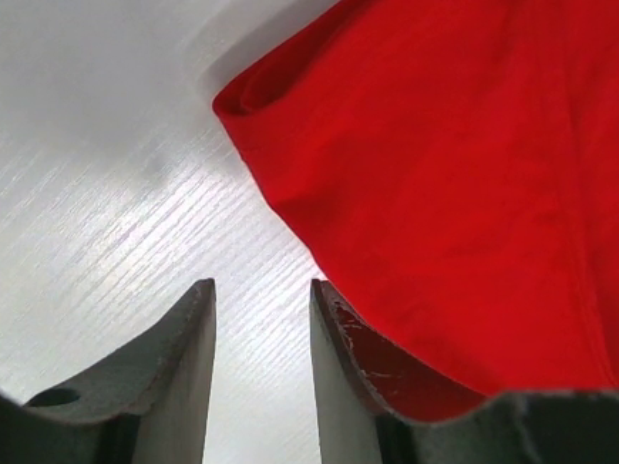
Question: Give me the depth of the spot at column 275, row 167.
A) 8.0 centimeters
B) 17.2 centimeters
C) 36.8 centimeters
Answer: B

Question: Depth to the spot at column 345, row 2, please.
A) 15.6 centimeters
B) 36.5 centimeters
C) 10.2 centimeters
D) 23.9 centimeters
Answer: A

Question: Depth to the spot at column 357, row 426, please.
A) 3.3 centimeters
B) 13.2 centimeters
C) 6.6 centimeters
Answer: C

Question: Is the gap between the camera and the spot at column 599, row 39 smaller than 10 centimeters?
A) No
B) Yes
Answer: A

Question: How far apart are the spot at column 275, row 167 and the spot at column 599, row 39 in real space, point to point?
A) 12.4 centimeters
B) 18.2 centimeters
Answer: A

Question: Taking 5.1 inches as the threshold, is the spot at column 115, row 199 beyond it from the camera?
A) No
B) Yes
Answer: B

